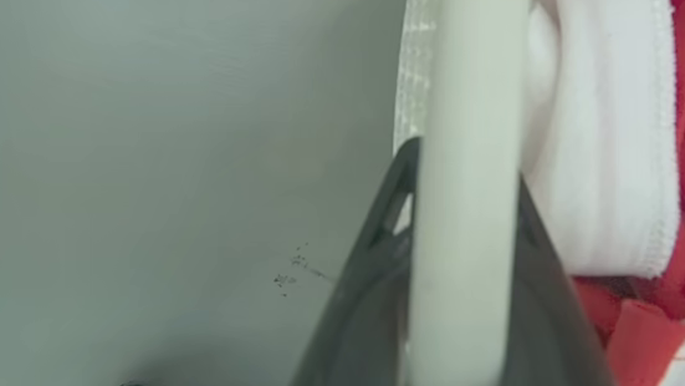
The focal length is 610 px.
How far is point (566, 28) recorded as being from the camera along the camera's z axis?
0.382 feet

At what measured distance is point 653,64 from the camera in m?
0.111

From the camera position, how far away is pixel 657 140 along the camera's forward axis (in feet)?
0.377

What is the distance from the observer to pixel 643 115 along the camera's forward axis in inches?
4.47

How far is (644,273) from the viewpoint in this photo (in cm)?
12.3

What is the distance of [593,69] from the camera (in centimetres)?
11.5
